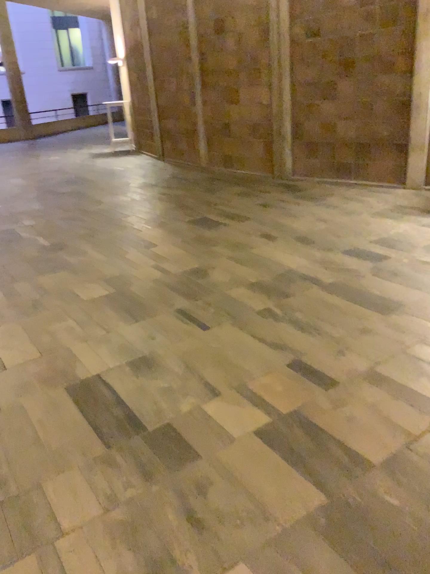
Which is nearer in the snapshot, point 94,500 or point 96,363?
point 94,500

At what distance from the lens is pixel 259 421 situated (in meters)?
2.11

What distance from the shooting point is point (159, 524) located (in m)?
1.66

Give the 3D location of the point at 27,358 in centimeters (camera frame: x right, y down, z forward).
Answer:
(-109, 45, 278)

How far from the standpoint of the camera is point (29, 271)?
13.8ft

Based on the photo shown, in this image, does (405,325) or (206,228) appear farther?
(206,228)

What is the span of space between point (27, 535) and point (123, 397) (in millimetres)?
801

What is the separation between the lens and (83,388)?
97.0 inches

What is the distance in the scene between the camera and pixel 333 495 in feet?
5.61

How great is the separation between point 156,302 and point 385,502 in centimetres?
208

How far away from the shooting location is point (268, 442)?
1.99m

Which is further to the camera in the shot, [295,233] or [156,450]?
[295,233]

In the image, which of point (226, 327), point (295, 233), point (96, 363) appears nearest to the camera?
point (96, 363)

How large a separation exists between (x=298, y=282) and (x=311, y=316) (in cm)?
54

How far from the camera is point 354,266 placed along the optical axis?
372 centimetres

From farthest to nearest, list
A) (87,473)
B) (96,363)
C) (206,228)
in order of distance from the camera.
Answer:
(206,228), (96,363), (87,473)

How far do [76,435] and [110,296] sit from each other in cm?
154

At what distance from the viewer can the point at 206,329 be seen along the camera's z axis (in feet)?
9.71

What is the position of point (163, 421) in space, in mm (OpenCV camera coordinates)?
(-231, 642, 2174)

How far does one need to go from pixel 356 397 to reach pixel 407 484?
52 centimetres

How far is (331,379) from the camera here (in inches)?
93.3

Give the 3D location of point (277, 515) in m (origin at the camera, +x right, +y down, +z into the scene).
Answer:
(0.22, 0.81, 1.65)

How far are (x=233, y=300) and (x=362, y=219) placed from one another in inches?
85.2
